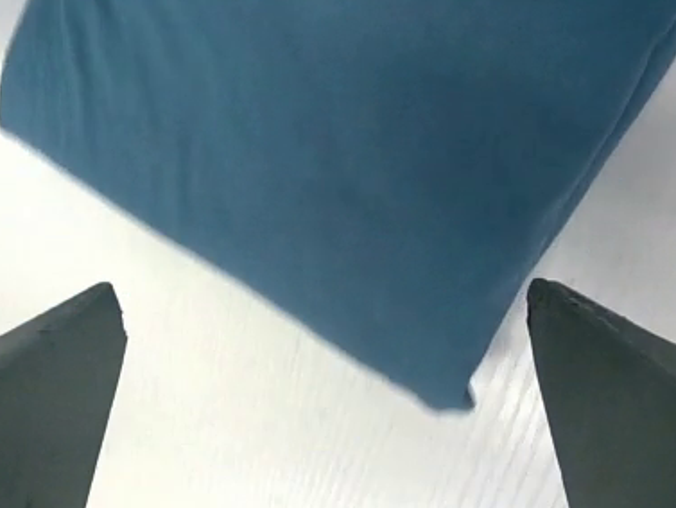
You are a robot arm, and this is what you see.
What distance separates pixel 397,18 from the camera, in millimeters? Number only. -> 233
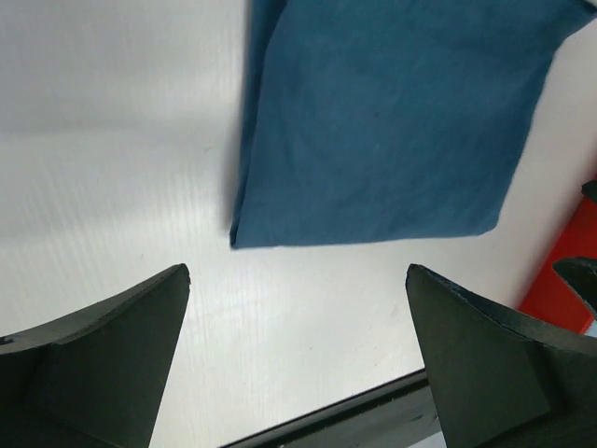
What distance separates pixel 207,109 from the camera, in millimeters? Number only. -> 210
